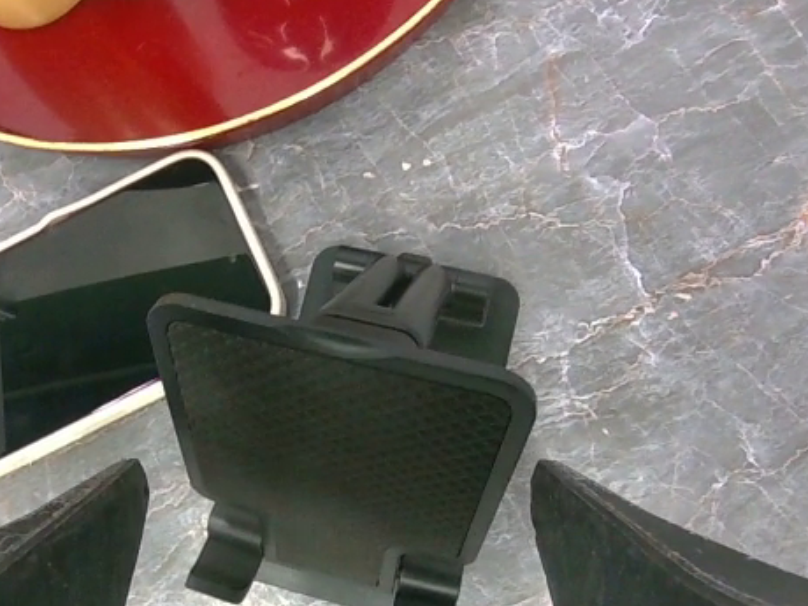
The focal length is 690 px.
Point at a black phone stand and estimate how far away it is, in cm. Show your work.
Position in the image: (350, 443)
Edge pixels: (162, 380), (507, 482)
Size in pixels = √((507 - 162)² + (482 - 380)²) = 360 px
Real size ≈ 6.8 cm
Distance from the camera = focal length · real size / size in pixels = 690 · 6.8 / 360 = 13.0 cm
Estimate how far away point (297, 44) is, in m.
0.246
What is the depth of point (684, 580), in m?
0.084
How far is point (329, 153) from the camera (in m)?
0.245
